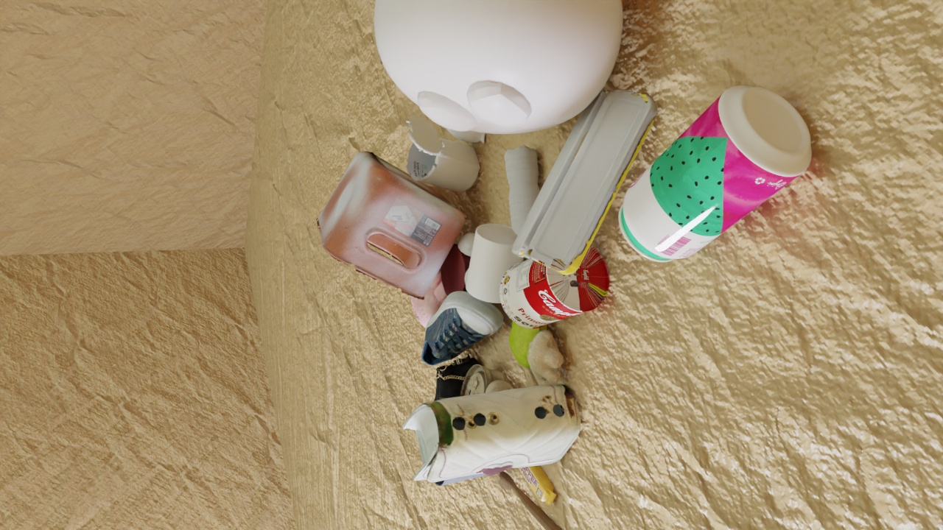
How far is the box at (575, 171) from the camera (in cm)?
74.4
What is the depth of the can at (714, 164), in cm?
58.9
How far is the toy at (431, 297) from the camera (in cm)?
121.1
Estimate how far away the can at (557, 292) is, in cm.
82.0
